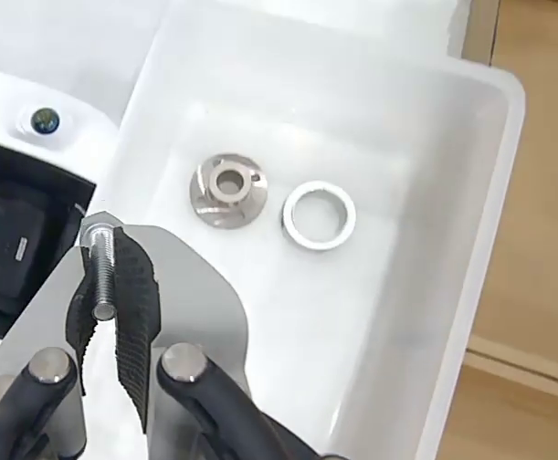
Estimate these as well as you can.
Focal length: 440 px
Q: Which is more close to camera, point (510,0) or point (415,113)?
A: point (415,113)
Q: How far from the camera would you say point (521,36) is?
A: 396 mm
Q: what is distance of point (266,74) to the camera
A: 327 mm
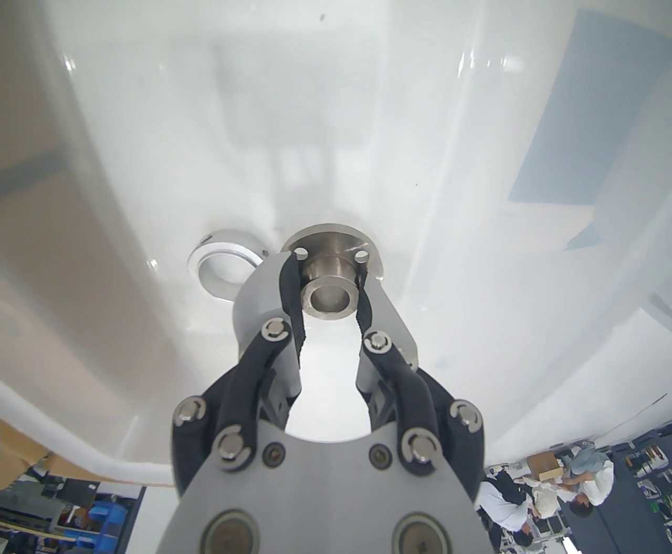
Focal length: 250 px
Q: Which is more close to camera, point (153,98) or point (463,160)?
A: point (153,98)
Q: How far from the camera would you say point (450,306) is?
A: 193 mm
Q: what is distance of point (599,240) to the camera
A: 171 mm
